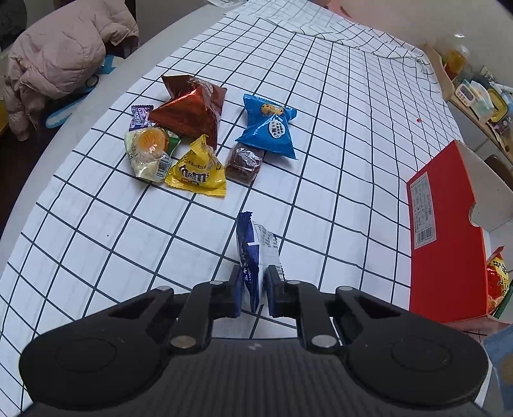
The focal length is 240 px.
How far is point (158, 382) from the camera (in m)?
0.043
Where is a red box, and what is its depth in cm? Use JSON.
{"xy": [455, 194], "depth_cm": 19.9}
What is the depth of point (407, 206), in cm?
28.8
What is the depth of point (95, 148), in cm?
23.0
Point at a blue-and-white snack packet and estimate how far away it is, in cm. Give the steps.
Position in the image: (257, 245)
Endpoints: (240, 263), (279, 259)
Size in pixels = √((279 - 240)² + (263 - 259)²) = 39 px
Actual size ≈ 2.5 cm
Distance = focal length × actual size / size in pixels = 240 × 2.5 / 39 = 15.4 cm
